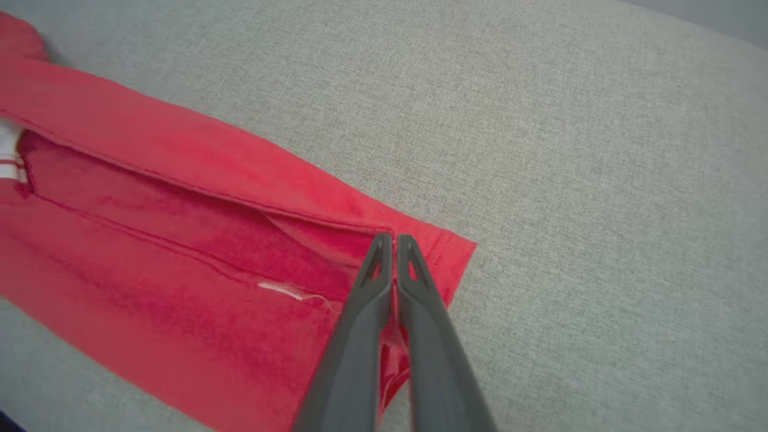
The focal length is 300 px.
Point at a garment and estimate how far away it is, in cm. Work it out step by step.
Location: (185, 240)
Opposite edges: (118, 374), (239, 129)
Apparent size = √((239 − 118)² + (374 − 129)²) = 273 px
True size ≈ 15.4 cm
Distance = focal length × true size ÷ apparent size = 300 × 15.4 ÷ 273 = 16.9 cm
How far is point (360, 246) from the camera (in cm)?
14.7
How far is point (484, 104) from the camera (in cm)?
20.0
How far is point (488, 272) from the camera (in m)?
0.163
